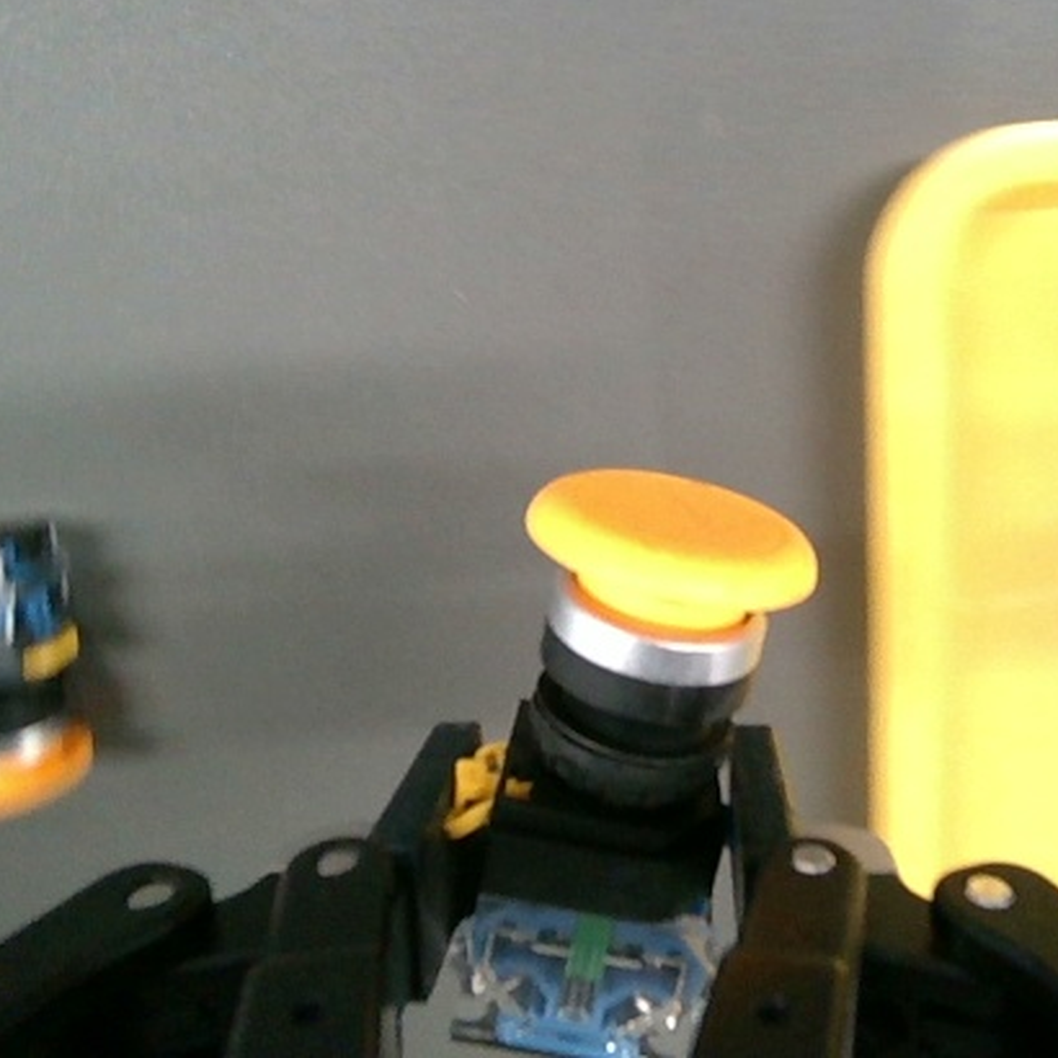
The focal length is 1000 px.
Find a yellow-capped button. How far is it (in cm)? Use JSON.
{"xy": [677, 553], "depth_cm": 13.0}
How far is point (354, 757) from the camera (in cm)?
32.2
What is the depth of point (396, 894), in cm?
11.5
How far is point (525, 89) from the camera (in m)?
0.262
